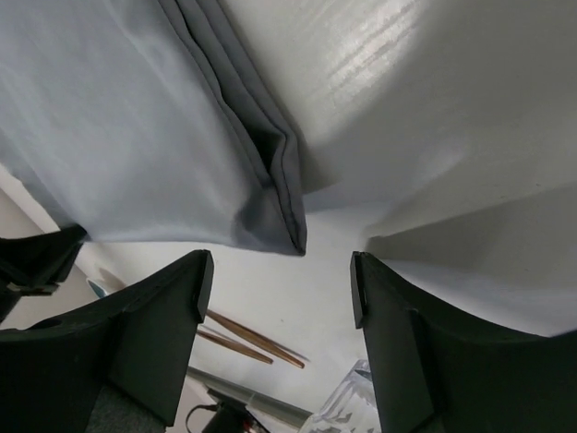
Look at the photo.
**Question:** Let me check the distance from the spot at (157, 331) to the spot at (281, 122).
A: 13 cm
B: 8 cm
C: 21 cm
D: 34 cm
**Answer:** B

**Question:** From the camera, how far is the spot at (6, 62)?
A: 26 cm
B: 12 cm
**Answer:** A

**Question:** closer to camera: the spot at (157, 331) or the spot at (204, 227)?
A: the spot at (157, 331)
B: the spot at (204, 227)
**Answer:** A

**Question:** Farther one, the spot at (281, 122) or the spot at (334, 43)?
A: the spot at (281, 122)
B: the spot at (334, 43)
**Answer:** A

